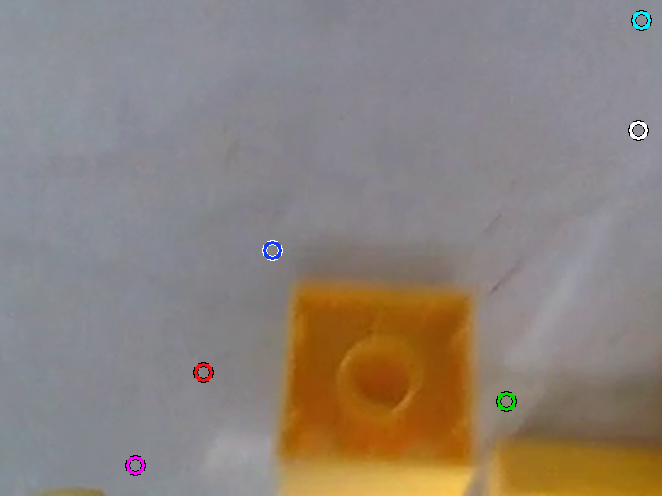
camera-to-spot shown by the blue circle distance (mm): 176
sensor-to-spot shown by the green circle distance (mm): 183
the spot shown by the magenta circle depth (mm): 189
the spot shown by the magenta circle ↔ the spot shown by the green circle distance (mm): 72
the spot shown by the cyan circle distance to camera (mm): 162
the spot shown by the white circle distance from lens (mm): 167
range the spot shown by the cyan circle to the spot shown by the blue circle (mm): 77
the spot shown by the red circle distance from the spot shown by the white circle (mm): 91
